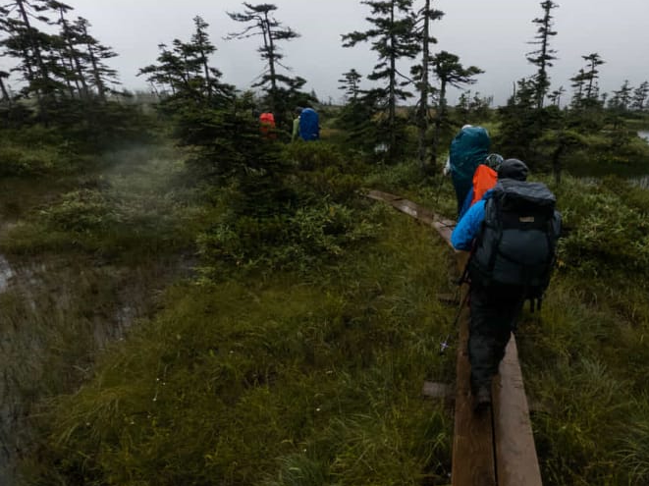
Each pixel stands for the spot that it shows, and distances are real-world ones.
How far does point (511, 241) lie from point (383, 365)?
2284 mm

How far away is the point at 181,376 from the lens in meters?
4.81

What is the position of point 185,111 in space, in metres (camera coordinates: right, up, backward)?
(-2.72, 2.73, -8.40)

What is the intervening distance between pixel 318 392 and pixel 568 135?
46.2ft

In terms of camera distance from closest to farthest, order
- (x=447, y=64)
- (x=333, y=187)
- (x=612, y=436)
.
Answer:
(x=612, y=436) → (x=333, y=187) → (x=447, y=64)

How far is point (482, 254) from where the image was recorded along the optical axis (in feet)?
9.87

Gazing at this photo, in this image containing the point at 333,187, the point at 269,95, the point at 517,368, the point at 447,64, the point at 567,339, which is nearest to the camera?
the point at 517,368

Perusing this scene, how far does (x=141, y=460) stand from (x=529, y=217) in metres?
4.22

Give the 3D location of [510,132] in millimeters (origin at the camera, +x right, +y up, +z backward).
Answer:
(7733, 4573, -13612)

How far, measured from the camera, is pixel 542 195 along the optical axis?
266 cm

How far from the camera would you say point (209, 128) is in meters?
8.19

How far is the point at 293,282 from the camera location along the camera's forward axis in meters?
6.70

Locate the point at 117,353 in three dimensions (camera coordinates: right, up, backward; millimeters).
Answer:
(-2628, -1498, -5482)

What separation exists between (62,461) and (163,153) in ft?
66.3

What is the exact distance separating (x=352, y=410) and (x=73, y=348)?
423cm

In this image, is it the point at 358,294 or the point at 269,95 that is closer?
the point at 358,294

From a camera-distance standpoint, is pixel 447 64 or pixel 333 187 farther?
pixel 447 64

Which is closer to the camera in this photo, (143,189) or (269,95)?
(143,189)

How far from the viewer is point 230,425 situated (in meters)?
4.00

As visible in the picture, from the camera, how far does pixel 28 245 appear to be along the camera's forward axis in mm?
9820

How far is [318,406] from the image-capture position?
13.0ft

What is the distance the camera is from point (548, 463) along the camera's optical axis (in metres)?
2.80

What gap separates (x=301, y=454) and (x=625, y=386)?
361 cm
